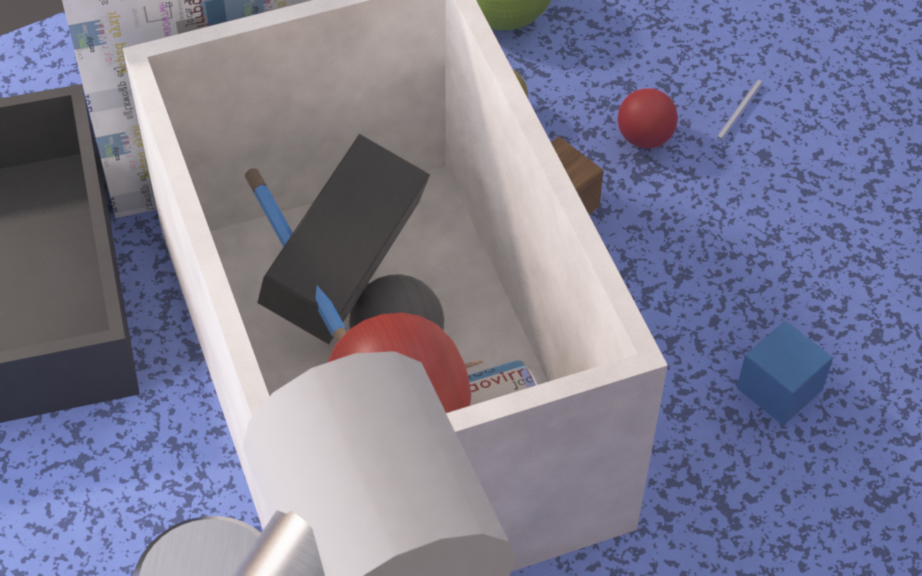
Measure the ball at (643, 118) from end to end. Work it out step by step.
Actual span ~ 3.9 cm
Opposite edges: (617, 118), (677, 118)
Span in the image = 677 - 617 = 60 px
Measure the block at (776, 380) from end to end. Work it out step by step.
Actual span ~ 4.9 cm
Opposite edges: (758, 404), (810, 340)
Span in the image = sqrt((810 - 758)**2 + (404 - 340)**2) = 82 px
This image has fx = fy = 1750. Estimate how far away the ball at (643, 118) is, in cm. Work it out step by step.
Distance = focal length * actual span / span in the image = 1750 * 3.9 / 60 = 113.8 cm
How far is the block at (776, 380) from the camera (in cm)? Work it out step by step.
Distance = focal length * actual span / span in the image = 1750 * 4.9 / 82 = 104.6 cm
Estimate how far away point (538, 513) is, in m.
0.94
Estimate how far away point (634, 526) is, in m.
0.99
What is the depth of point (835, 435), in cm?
103.4
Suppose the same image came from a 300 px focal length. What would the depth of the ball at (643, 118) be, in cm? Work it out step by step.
Distance = focal length * actual span / span in the image = 300 * 3.9 / 60 = 19.5 cm
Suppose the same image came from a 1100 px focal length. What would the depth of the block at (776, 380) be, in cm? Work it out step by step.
Distance = focal length * actual span / span in the image = 1100 * 4.9 / 82 = 65.7 cm
